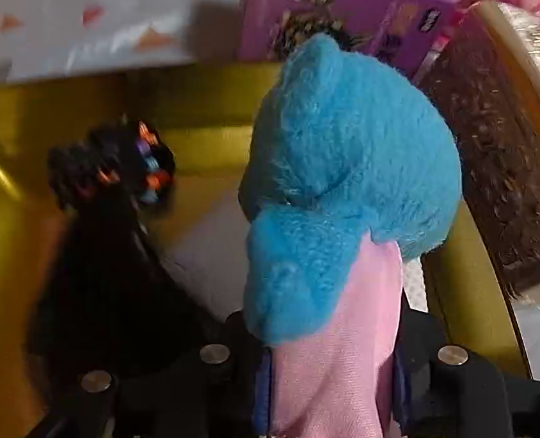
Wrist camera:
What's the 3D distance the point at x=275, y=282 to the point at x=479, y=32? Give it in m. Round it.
They're about 0.20m apart.
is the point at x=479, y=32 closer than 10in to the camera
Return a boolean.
true
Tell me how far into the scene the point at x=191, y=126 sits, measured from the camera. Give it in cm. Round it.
Roughly 23cm from the viewpoint.
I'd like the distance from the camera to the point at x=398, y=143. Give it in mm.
90mm.
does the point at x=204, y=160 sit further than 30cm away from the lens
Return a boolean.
false
